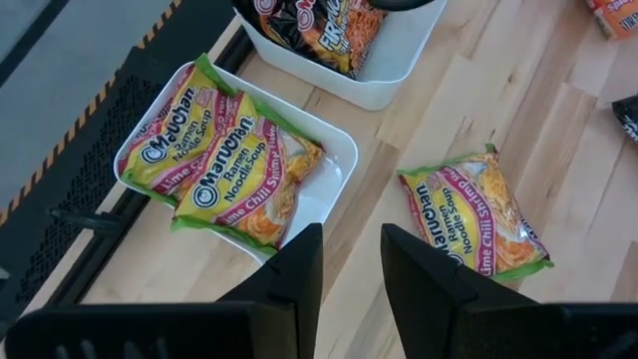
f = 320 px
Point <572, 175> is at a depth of 36.9 cm.
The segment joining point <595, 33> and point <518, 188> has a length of 24.0 cm.
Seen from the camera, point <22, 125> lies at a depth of 126.2 cm.
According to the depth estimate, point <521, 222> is 32.5 cm from the camera.
